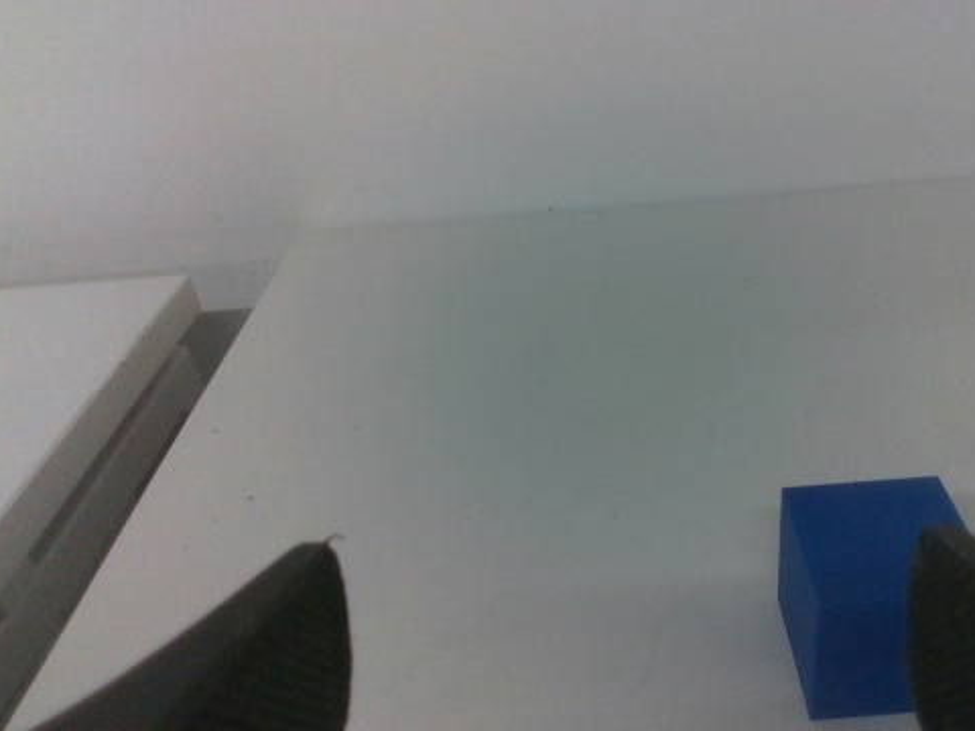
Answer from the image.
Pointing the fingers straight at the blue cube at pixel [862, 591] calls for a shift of seven centimetres right and eight centimetres down.
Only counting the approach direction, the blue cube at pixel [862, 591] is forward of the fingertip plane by eleven centimetres.
